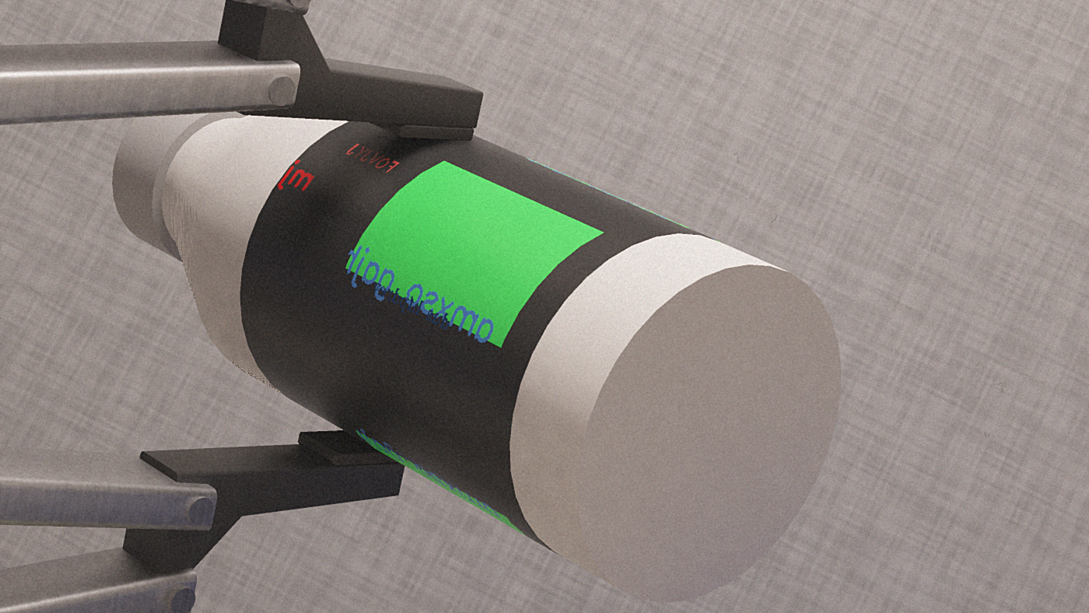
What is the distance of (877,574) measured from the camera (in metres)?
0.669

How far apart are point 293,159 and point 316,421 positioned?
0.227 metres

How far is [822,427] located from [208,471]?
0.312ft

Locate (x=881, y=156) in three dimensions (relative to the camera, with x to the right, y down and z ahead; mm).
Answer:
(82, -37, 696)

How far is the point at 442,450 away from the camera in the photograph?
0.426 metres

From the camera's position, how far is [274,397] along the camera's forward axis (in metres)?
0.680

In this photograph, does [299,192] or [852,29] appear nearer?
[299,192]

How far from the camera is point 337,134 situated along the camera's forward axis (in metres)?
0.458

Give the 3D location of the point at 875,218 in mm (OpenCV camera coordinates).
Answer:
(80, -21, 691)

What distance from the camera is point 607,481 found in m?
0.404

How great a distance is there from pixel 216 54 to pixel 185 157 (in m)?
0.072

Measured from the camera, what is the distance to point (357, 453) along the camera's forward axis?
46.0 cm

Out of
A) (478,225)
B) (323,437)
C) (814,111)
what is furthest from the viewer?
(814,111)

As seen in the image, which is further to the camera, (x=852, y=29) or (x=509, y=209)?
(x=852, y=29)

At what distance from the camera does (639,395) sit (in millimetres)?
402

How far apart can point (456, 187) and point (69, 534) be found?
264mm

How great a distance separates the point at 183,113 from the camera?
1.355 feet
